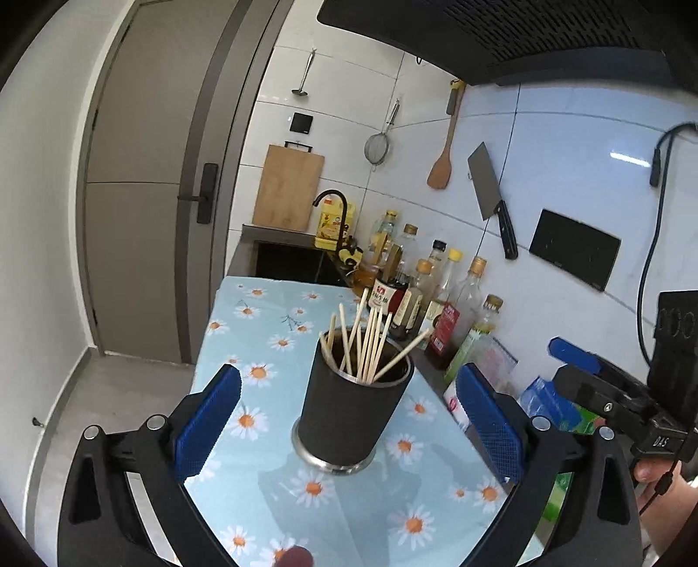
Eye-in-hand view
Any idea how far the daisy-print worktop located at x=262, y=375 is from the black chopstick holder located at x=355, y=410, in inches?
Answer:
9.2 inches.
Which has the larger distance to the camera, the surface at x=323, y=507 or the daisy-print worktop located at x=262, y=375?
Answer:
The daisy-print worktop located at x=262, y=375.
camera to the surface at x=339, y=149 distance pls
Report lengths in inches.
Answer:
43.5 inches.
Find the depth of the black chopstick holder located at x=355, y=410. Report lengths in inches.
Answer:
9.7 inches.
The surface at x=269, y=68 — depth, in inches?
Answer:
33.0 inches.
The surface at x=317, y=236 is less than 70 inches from camera, true?
Answer:
Yes.
What distance is the surface at x=567, y=196 from the camera at, in inches?
Answer:
13.3 inches.
the depth at the surface at x=284, y=209, in inches?
Answer:
45.0 inches.
